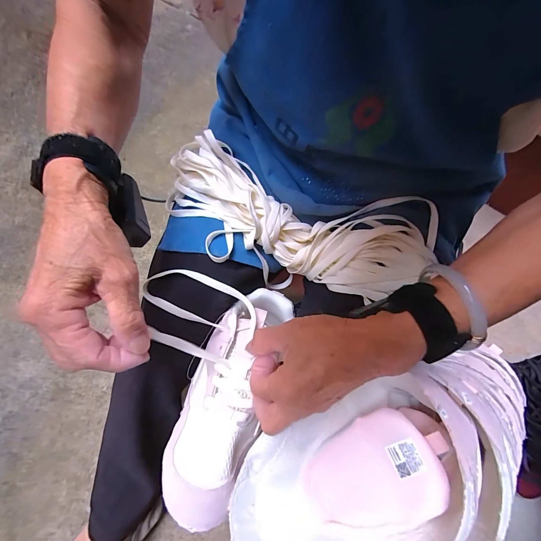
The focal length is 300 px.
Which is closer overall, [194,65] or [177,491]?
[177,491]

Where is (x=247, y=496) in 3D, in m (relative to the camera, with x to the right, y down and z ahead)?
(-0.020, 0.195, 0.256)

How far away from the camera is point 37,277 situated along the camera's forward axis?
0.18 metres

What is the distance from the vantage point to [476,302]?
0.656ft

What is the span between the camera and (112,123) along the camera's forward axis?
246 mm

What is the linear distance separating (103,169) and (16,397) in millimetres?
637

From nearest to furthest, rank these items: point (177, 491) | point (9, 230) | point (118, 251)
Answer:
point (118, 251), point (177, 491), point (9, 230)

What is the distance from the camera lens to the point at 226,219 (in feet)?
1.14

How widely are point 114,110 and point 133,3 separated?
98mm

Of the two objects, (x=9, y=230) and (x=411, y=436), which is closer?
(x=411, y=436)

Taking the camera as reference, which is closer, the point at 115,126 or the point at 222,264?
the point at 115,126

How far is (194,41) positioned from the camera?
1.03 metres

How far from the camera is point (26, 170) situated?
846 mm

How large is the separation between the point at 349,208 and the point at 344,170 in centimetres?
4.6

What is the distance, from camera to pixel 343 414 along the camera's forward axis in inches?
11.64

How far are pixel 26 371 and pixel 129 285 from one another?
0.62 metres

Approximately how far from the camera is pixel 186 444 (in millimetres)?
260

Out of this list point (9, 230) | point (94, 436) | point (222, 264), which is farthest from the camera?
point (9, 230)

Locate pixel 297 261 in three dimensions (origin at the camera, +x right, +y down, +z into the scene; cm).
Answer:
(3.3, -1.1, 35.7)

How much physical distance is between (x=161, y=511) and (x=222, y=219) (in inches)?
20.67

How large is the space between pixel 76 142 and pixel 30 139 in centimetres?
93.0

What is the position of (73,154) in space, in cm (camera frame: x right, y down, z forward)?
(-13.6, -8.0, 20.5)

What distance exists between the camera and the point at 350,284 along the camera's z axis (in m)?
0.33
